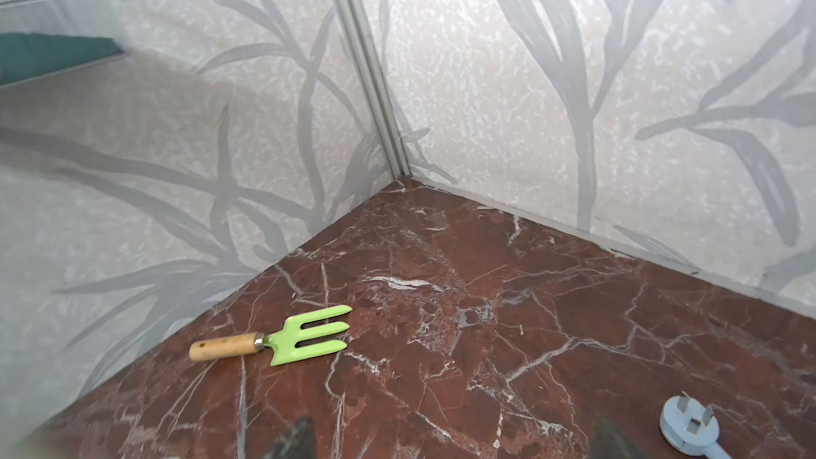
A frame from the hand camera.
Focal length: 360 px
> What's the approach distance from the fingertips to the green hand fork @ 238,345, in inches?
Approximately 10.4 inches.
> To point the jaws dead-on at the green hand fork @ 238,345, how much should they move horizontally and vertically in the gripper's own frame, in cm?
Left by 25.8 centimetres / down by 22.7 centimetres.
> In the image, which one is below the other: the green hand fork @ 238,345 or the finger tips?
The finger tips.
